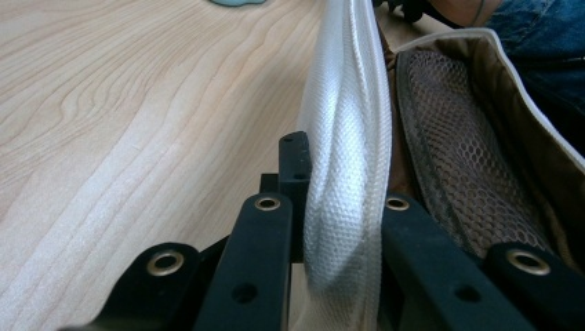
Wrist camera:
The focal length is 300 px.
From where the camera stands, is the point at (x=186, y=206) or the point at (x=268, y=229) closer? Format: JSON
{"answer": "point at (x=268, y=229)"}
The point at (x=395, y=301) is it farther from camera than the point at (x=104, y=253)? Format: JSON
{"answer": false}
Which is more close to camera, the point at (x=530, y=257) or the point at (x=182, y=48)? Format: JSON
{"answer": "point at (x=530, y=257)"}
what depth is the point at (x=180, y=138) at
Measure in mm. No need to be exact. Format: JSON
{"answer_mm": 180}
